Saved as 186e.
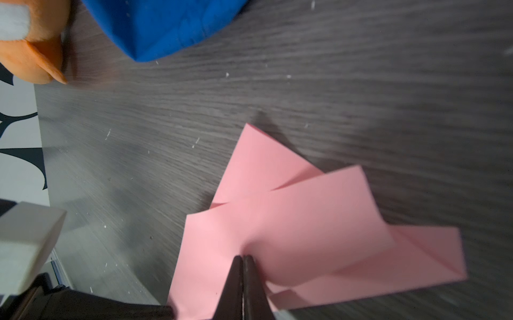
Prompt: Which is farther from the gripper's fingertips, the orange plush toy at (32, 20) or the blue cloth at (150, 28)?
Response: orange plush toy

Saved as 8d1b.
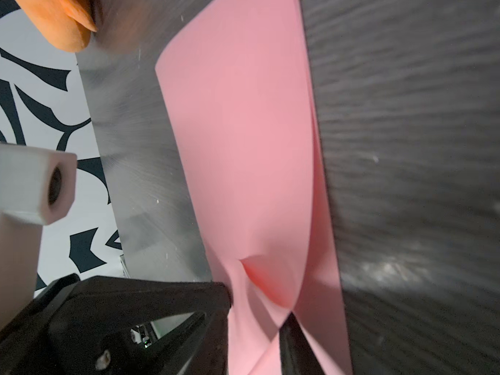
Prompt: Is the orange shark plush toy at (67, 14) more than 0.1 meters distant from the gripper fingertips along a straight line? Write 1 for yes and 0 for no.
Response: 1

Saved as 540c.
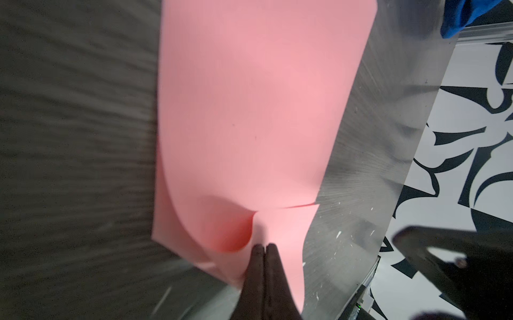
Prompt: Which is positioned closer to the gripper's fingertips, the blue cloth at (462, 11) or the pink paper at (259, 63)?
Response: pink paper

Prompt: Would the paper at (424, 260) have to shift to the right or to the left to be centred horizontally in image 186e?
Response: left

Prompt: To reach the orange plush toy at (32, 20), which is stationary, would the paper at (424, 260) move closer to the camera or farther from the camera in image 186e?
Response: farther

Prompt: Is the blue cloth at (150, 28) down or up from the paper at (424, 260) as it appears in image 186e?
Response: up

